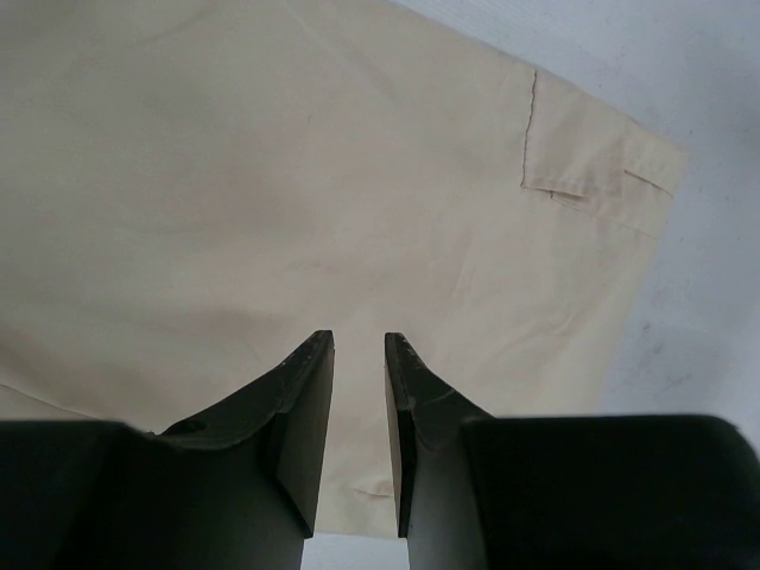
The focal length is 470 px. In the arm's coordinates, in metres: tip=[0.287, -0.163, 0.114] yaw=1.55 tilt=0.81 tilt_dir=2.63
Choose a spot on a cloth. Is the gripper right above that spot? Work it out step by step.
Cloth: at (239, 177)
Where the gripper would land: (281, 287)
Gap right in the image ≈ -0.018 m
Gap up in the image ≈ 0.057 m
Image right, in the arm's axes = (cos(yaw), sin(yaw)) = (cos(1.55), sin(1.55)) = (0.021, 1.000)
Image up, in the arm's axes = (-sin(yaw), cos(yaw)) = (-1.000, 0.021)
Move = gap right * image right + gap up * image up = -0.018 * (0.021, 1.000) + 0.057 * (-1.000, 0.021) = (-0.057, -0.017) m
Target = tip + move = (0.287, -0.163) + (-0.057, -0.017) = (0.230, -0.180) m
Length of the move = sqrt((-0.057)^2 + (-0.017)^2) = 0.059 m
Lined up (within 0.02 m)? 0.059 >= 0.02, so no
